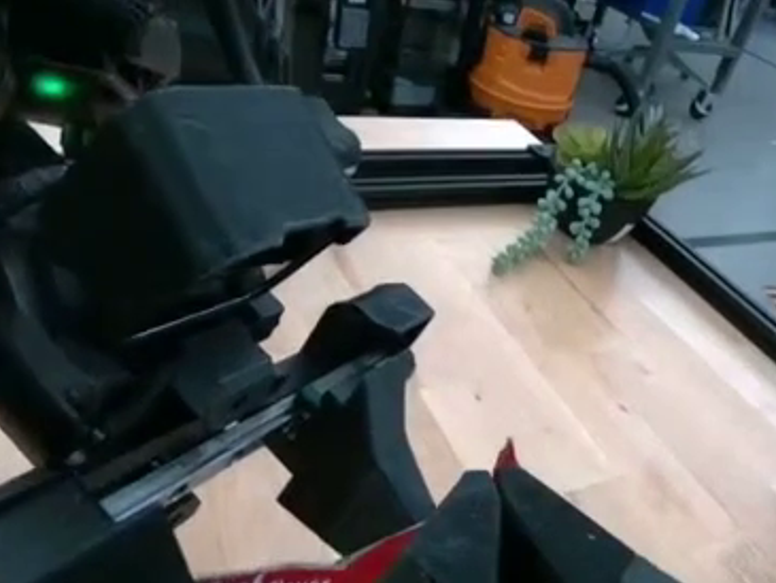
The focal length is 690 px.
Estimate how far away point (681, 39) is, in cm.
340.9
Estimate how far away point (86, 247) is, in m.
0.132
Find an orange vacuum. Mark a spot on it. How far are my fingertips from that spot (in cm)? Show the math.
Where the fingertips would meet: pixel (489, 497), depth ≈ 10.9 cm
Orange vacuum: pixel (526, 75), depth ≈ 281.9 cm
Ahead = object depth − fingertip depth = 281.9 − 10.9 = 271.0 cm
Right of the fingertips ≈ 41.6 cm
Down from the fingertips ≈ -127.0 cm
Straight-line distance = √(ahead² + right² + down²) = √(271.0² + 41.6² + (-127.0)²) = 302.2 cm
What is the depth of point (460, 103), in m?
2.992
